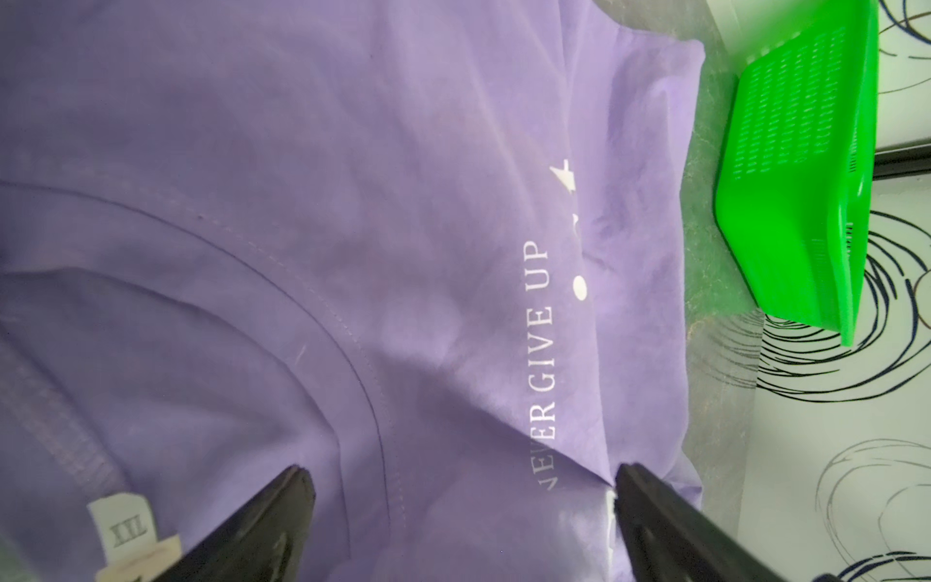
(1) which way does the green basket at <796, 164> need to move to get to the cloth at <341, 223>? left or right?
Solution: Left.
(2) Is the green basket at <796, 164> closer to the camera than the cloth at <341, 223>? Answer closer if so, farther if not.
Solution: Farther.
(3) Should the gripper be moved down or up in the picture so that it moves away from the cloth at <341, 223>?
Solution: Down.
